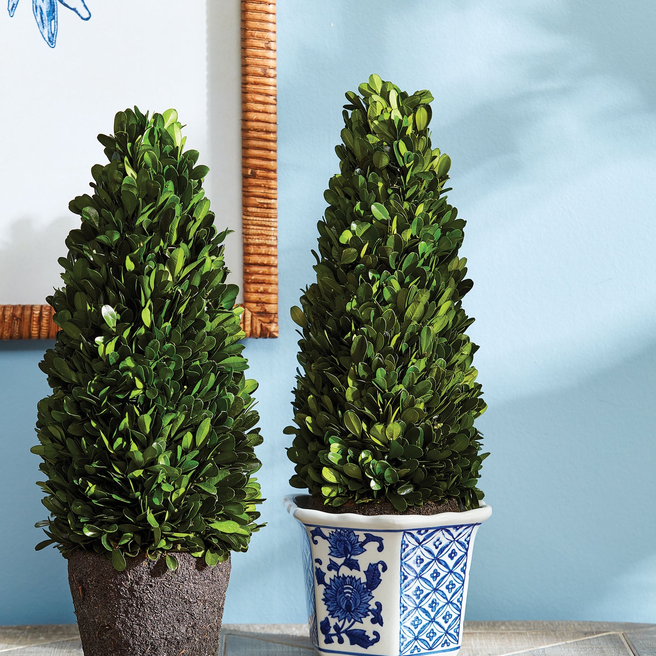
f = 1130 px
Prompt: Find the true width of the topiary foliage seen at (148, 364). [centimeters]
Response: 14.2 cm

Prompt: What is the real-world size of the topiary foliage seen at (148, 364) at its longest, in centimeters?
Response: 31.6 cm

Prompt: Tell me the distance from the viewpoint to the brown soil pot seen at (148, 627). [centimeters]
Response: 78.5 cm

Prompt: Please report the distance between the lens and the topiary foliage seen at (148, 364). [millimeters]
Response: 781 mm

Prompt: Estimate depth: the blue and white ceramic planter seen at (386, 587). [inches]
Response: 33.0 in

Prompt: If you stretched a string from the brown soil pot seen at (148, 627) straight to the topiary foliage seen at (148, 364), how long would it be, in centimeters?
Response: 18.2 cm

